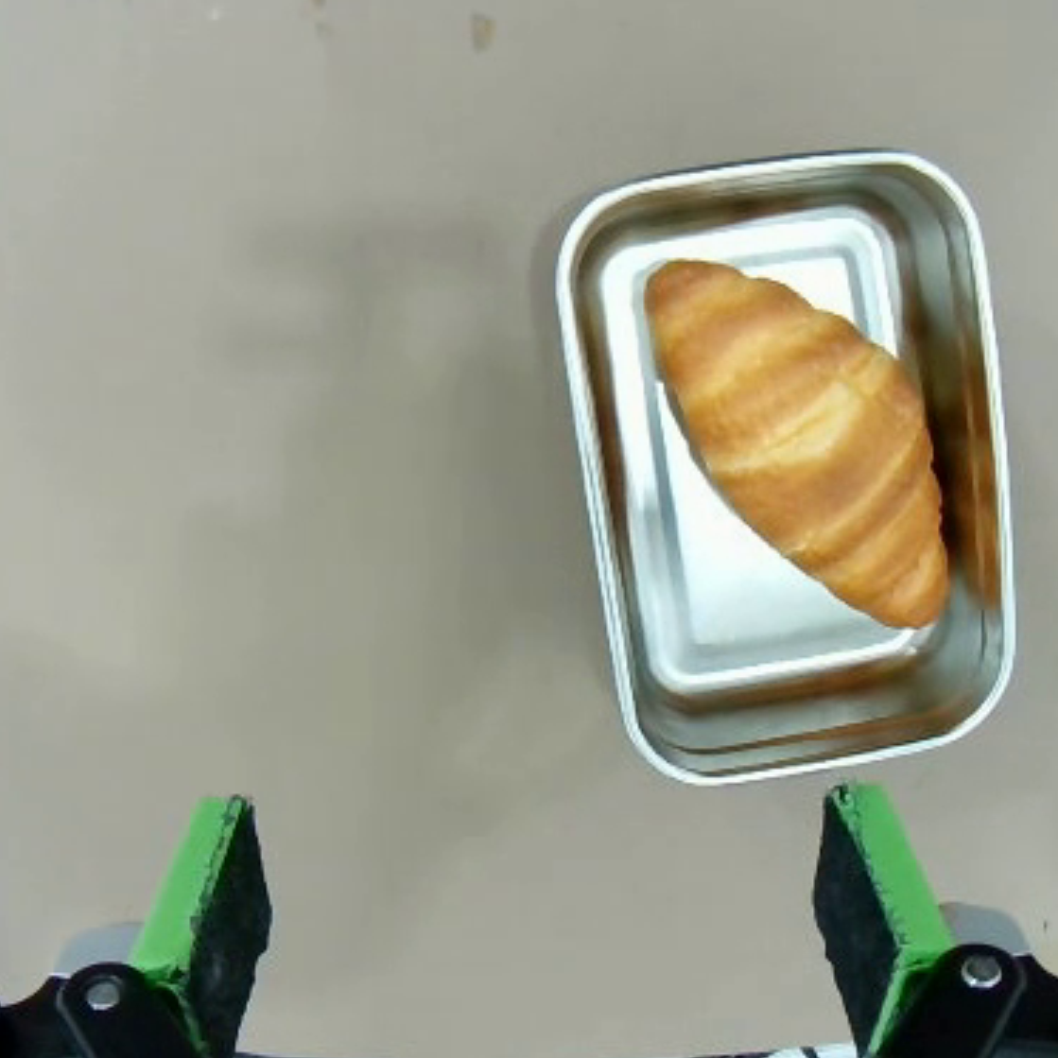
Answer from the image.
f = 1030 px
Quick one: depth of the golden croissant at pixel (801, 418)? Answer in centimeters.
It's 29.3 cm away.
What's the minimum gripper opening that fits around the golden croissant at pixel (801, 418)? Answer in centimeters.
Maybe 6.7 cm.
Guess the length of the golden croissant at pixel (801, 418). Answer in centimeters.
My estimate is 12.7 cm.
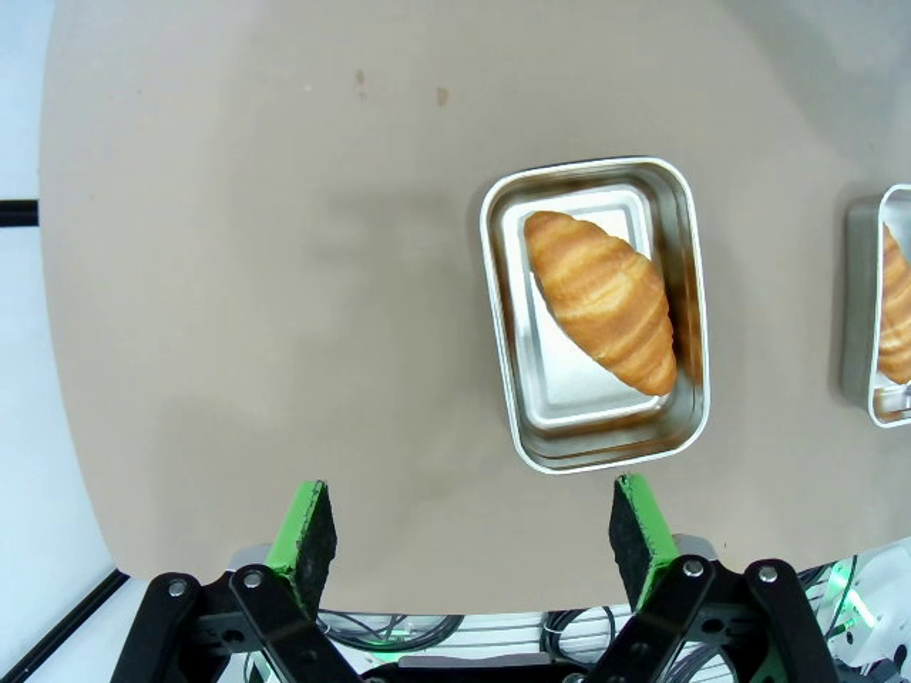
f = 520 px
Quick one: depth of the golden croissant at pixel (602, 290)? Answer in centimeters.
It's 29.3 cm away.
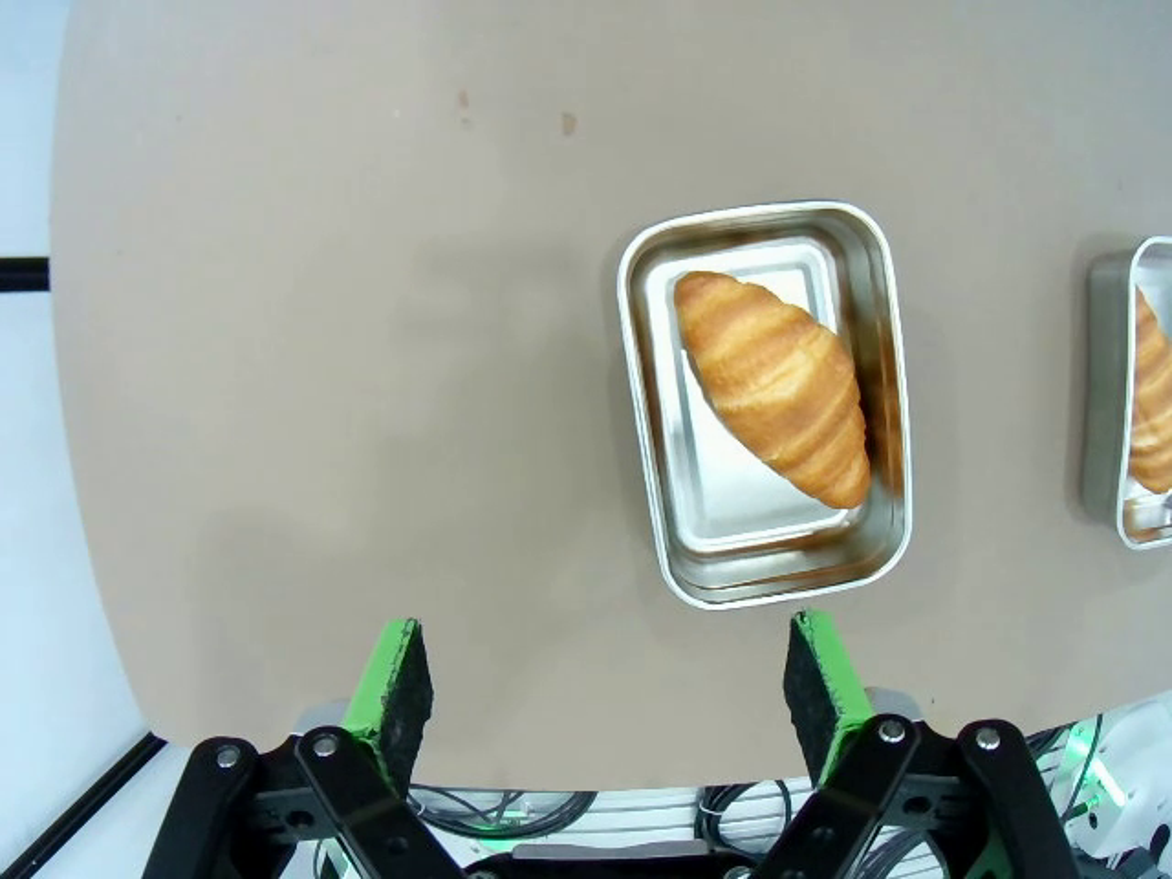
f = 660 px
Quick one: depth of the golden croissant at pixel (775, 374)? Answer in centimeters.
It's 29.2 cm away.
